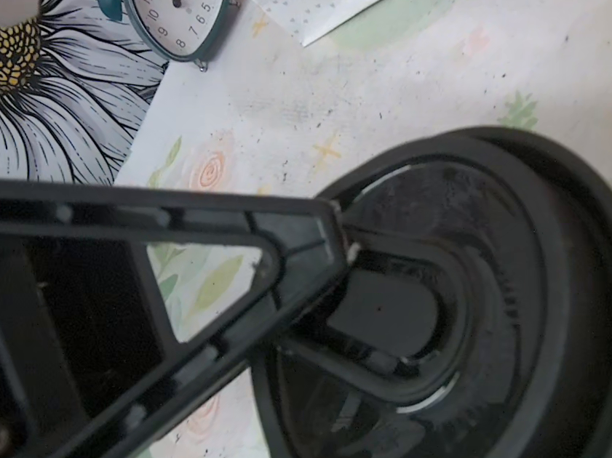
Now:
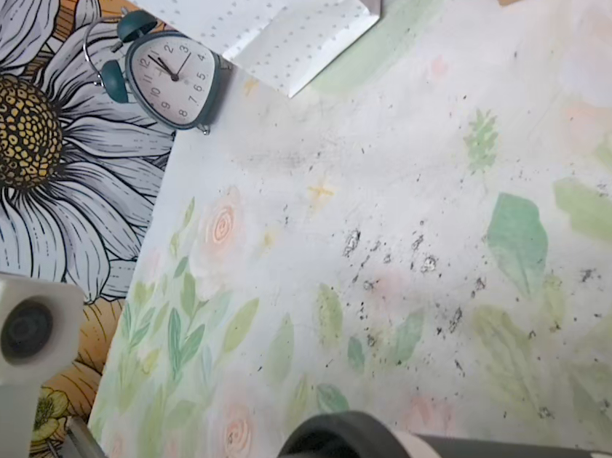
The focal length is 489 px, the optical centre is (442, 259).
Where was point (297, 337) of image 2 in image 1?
hidden
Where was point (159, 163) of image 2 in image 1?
[145, 94]
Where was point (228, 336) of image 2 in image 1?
[203, 291]
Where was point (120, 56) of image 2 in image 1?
out of view
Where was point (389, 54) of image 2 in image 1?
[422, 17]
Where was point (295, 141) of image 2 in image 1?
[303, 93]
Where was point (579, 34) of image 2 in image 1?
out of view
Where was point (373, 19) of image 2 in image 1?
out of view
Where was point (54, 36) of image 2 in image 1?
out of view
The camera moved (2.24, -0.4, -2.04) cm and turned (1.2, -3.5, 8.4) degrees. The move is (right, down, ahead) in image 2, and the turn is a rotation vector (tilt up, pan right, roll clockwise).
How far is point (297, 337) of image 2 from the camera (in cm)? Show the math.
Same point in image 1: hidden, so can't triangulate
Estimated depth: about 33.0 cm
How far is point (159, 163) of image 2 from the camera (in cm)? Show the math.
Same point in image 1: (145, 94)
Lens distortion: small, but non-square pixels can throw off triangulation
Estimated depth: about 59.6 cm
